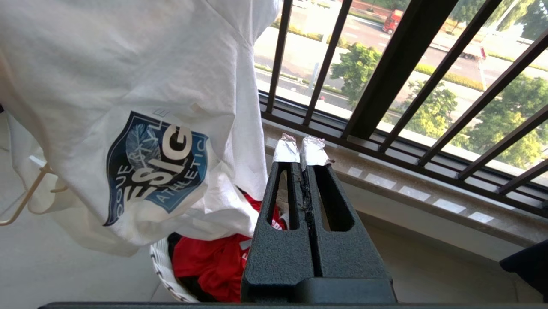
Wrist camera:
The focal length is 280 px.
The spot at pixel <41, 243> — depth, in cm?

89.0 centimetres.

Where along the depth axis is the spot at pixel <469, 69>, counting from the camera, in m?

0.648 metres.

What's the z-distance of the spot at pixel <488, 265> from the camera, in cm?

91.3 centimetres.

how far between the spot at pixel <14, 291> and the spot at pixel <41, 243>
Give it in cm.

14.2 centimetres.

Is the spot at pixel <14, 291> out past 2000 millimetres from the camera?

Nope.

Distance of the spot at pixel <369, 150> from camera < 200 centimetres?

Yep.

